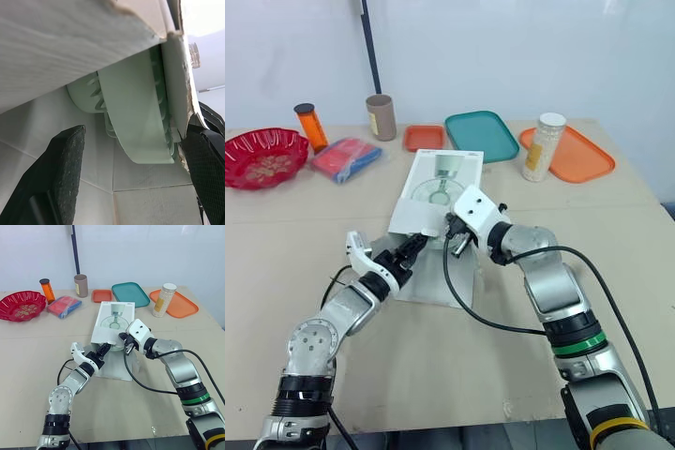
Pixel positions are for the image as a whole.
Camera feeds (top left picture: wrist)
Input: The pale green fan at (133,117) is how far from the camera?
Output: Approximately 89 mm.
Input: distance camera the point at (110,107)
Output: Approximately 89 mm.
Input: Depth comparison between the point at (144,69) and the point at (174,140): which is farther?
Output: The point at (174,140).
